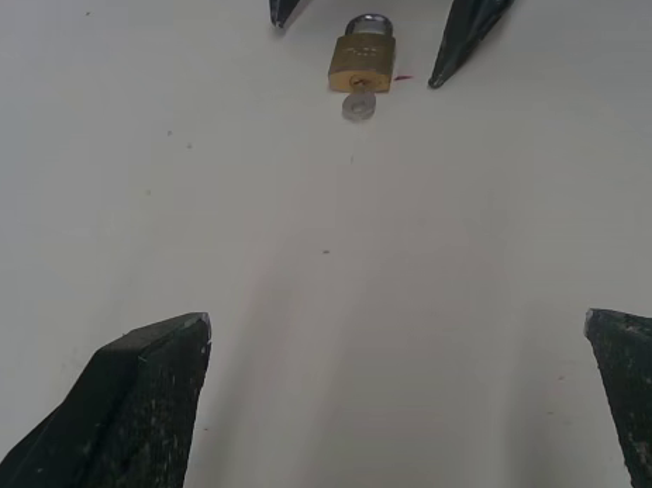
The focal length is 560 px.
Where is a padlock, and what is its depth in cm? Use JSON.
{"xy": [362, 58], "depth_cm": 20.3}
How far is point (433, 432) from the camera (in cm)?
14.1
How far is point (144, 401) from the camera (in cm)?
7.2
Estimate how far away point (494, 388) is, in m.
0.145
